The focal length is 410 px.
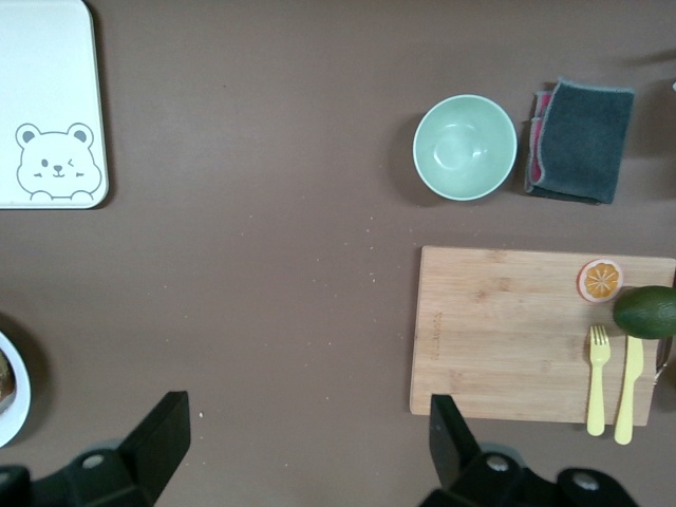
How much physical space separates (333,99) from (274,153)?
0.103m

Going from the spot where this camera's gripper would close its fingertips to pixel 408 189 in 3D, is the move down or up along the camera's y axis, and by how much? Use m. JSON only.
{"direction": "up", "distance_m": 0.146}

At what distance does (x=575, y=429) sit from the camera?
581 mm

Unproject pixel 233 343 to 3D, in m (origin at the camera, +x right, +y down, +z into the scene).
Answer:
(-0.152, 0.126, 0.581)

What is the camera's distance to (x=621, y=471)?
58.9cm

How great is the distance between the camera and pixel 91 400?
604 millimetres

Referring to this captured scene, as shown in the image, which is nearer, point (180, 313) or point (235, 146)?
point (235, 146)

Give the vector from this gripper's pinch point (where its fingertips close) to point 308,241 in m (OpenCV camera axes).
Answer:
(-0.032, -0.079, 0.391)

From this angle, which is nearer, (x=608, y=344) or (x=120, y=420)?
(x=608, y=344)

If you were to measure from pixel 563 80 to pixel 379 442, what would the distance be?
545 millimetres

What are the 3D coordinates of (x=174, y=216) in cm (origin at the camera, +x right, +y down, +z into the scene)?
(-22.6, -5.4, 55.6)

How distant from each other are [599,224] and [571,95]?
170 millimetres

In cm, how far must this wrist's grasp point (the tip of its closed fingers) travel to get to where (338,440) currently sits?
48.4

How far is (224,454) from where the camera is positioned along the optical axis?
1.998ft

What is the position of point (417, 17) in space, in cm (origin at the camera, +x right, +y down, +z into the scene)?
(9.6, -29.7, 50.6)

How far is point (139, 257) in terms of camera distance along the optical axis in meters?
0.567

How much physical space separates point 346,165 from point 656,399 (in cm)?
54.3

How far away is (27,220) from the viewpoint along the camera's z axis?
565 millimetres

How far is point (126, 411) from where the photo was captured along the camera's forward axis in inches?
23.80

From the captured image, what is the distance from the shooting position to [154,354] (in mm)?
589

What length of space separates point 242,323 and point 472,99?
1.362 feet

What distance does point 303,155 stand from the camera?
53.7 centimetres

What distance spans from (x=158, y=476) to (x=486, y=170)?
1.560 ft

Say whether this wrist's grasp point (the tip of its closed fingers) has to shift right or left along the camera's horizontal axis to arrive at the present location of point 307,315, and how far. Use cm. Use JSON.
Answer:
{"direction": "left", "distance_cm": 3.5}
